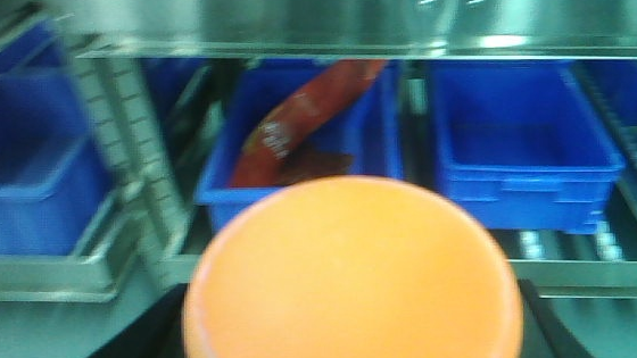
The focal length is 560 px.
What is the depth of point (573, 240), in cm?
114.0
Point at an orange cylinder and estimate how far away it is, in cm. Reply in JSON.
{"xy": [350, 308], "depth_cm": 8.0}
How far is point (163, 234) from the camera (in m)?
1.065
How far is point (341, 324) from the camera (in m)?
0.078
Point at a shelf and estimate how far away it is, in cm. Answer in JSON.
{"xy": [334, 14], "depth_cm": 67.2}
